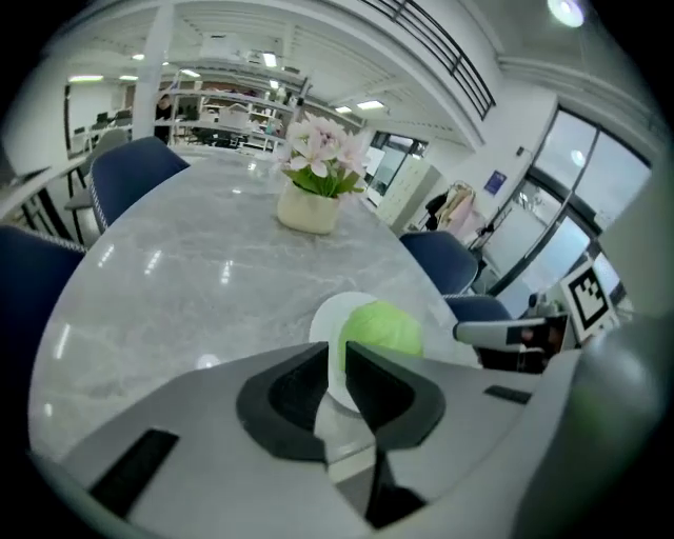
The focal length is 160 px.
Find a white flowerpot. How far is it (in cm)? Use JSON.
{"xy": [302, 211], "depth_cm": 26.2}
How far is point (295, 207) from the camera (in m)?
0.26
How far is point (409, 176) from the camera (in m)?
3.26
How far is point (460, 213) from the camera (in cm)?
230.1
